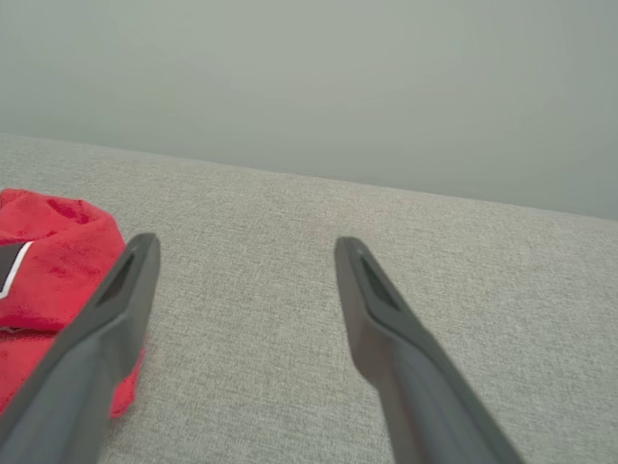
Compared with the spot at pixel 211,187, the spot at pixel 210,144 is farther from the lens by 10.1 inches.
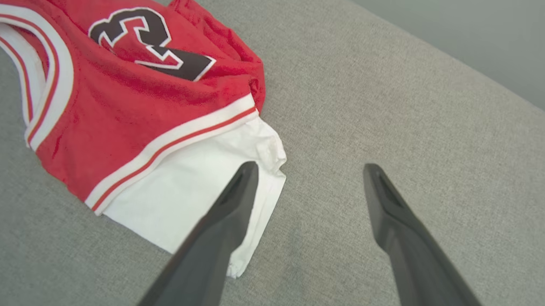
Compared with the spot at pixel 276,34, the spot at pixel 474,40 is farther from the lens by 5.2 inches.
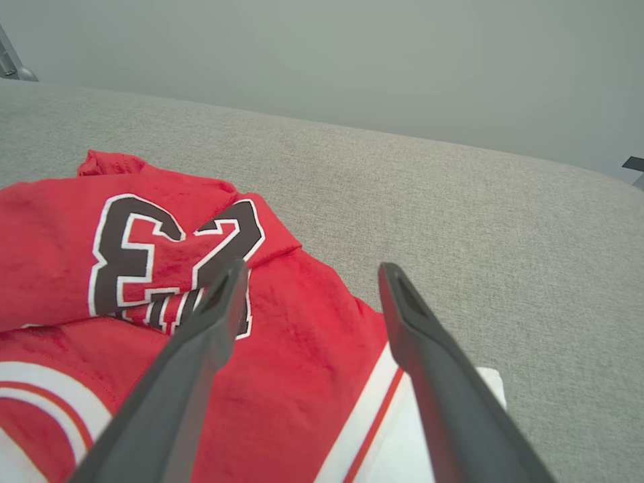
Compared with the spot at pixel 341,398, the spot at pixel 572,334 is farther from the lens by 2.2 inches.
